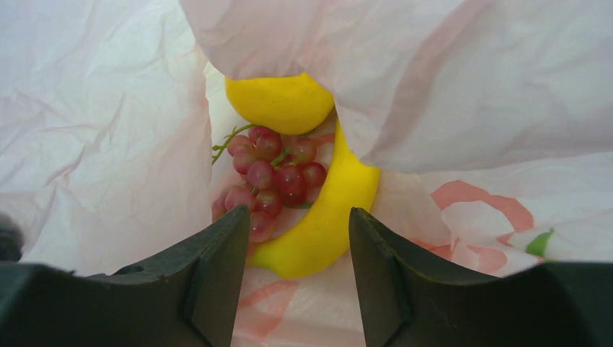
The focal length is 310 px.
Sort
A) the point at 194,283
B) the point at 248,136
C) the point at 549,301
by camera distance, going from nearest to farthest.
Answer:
1. the point at 549,301
2. the point at 194,283
3. the point at 248,136

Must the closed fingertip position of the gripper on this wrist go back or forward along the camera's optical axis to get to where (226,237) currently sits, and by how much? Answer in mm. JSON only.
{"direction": "back", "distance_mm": 46}

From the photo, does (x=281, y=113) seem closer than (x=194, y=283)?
No

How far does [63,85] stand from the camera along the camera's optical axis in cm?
31.1

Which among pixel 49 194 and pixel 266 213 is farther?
pixel 49 194

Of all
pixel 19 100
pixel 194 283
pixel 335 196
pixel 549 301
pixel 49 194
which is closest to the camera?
pixel 549 301

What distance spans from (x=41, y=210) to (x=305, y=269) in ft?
0.824

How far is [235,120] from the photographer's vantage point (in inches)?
9.83

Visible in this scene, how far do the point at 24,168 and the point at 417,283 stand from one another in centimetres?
37.2

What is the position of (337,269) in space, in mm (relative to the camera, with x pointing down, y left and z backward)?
(64, -22, -207)

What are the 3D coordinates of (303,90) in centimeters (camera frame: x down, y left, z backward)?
(-4.9, 0.0, -18.7)

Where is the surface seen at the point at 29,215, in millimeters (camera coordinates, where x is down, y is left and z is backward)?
(38, 245, -277)

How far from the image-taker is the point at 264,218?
0.646ft

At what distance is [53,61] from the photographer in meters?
0.327

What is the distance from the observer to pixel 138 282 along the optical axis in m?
0.053

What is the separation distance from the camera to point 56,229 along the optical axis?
26.8 cm

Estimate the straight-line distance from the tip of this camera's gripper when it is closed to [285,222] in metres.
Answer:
0.066

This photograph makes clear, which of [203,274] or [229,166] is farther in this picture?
[229,166]

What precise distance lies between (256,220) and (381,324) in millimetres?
119

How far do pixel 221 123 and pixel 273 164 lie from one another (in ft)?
0.226

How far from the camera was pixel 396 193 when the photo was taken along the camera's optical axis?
0.689 feet

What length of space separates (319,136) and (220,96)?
96 millimetres

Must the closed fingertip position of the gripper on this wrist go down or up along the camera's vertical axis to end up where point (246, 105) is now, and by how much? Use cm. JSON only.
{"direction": "up", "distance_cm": 6.2}

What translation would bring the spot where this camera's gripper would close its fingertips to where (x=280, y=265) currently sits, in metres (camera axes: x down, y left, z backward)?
(0.039, 0.011, -0.045)

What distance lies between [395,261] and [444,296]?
30 millimetres

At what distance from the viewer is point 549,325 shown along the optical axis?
0.034 metres

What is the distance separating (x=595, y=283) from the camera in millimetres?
32
